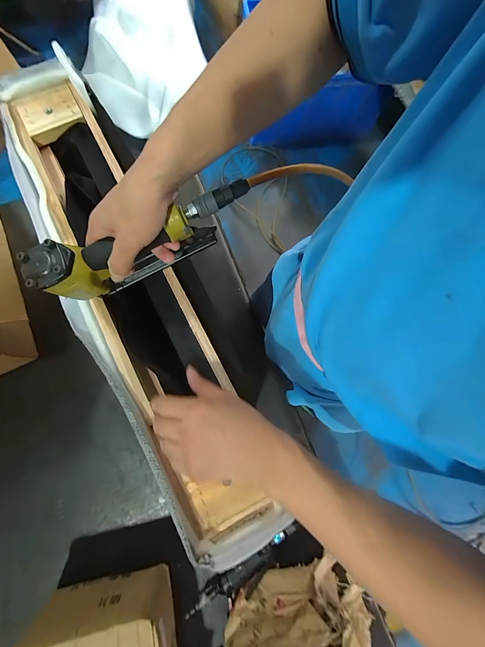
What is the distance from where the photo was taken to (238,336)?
0.894 meters

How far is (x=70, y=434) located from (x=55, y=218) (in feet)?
2.035

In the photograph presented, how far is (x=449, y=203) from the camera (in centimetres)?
18.9

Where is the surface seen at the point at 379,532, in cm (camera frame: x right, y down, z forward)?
(11.0, 16.9, 25.7)

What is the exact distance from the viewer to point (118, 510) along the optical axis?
2.470 ft

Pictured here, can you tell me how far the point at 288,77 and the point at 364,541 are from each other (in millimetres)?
402

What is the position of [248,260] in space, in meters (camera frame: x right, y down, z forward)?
(0.023, -0.335, 1.418)

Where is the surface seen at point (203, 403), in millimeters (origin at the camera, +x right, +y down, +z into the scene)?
(-44, 82, 302)

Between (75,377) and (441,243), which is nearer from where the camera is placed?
(441,243)

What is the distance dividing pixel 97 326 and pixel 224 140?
27.1cm

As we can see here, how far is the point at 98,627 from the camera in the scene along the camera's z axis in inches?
21.78

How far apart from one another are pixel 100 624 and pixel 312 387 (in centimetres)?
60.6

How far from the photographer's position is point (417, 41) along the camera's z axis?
0.206 m

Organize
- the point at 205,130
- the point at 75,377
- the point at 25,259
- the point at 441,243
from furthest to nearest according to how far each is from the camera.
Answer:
1. the point at 75,377
2. the point at 25,259
3. the point at 205,130
4. the point at 441,243

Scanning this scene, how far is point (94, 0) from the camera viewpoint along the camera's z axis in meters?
1.482

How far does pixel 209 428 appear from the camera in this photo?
28.9 cm

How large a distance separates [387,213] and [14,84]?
58.1cm

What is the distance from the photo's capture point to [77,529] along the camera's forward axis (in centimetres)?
72.2

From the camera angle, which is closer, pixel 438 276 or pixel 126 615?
pixel 438 276

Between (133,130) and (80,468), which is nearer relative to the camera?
(80,468)

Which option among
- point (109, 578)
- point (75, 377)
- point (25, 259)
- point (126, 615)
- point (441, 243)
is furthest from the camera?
point (75, 377)

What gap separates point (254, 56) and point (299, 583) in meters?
0.976

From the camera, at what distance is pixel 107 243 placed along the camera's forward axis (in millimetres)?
286
